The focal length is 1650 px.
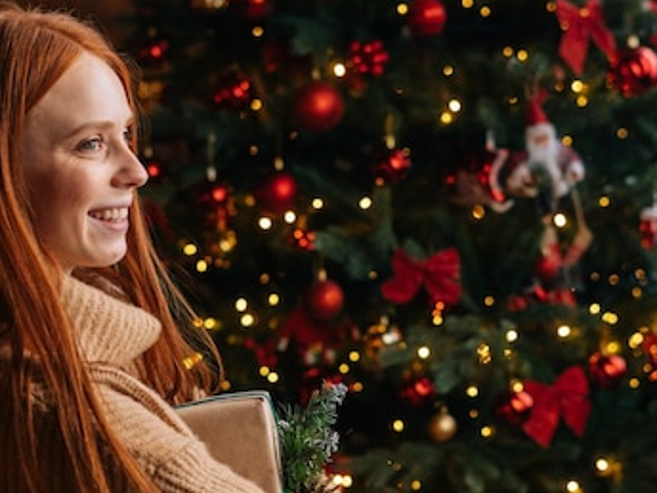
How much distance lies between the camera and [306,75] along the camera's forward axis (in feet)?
9.10

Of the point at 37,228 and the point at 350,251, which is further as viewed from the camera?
the point at 350,251

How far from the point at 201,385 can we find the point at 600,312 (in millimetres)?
966

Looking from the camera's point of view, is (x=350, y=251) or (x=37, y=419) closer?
(x=37, y=419)

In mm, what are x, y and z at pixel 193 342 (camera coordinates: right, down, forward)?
(-216, 155, 2648)

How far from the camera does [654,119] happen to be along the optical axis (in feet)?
9.51

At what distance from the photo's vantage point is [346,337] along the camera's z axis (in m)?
2.75

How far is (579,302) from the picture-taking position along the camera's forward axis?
2909 mm

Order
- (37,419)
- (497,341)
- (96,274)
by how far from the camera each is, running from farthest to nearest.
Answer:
(497,341), (96,274), (37,419)

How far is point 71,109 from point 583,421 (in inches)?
52.2

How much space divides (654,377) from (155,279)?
124 cm

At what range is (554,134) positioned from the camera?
272 centimetres

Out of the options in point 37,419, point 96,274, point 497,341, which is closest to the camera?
point 37,419

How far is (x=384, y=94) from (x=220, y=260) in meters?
0.39

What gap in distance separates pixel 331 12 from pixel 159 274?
85 cm

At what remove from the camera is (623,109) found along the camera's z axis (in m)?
2.86

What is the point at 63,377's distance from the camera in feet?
4.85

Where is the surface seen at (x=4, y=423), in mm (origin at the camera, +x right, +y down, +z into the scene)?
(-291, 159, 1485)

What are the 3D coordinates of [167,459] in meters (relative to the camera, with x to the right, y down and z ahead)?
(-0.15, 0.19, 1.49)

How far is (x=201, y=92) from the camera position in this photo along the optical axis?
9.43ft

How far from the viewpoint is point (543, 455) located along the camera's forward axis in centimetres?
270

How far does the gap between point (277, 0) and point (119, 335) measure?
1.29 metres
